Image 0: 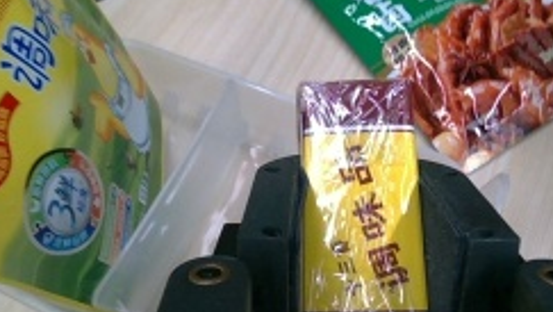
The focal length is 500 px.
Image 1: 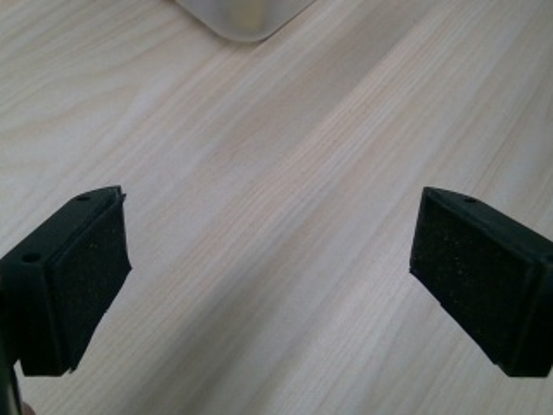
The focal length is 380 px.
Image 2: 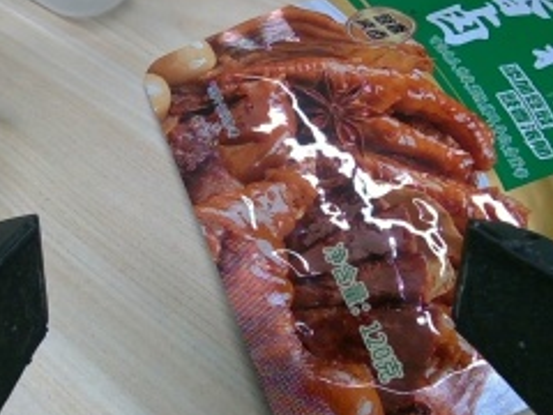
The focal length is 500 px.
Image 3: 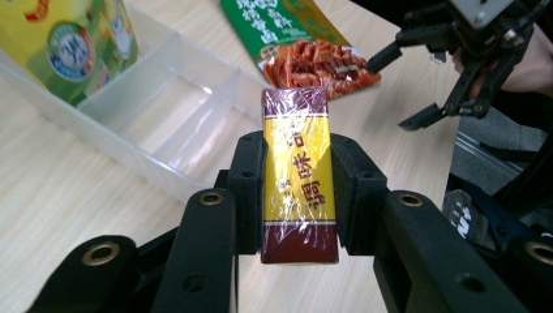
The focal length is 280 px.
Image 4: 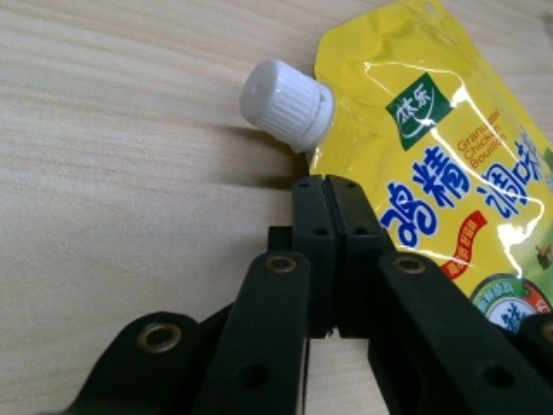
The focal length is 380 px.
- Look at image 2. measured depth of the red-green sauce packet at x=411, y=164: 17.3 cm
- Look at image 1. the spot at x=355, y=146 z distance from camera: 19.4 cm
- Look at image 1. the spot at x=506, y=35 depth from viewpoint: 25.6 cm
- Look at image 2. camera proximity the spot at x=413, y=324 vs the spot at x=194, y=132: The spot at x=413, y=324
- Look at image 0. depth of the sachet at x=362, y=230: 10.1 cm
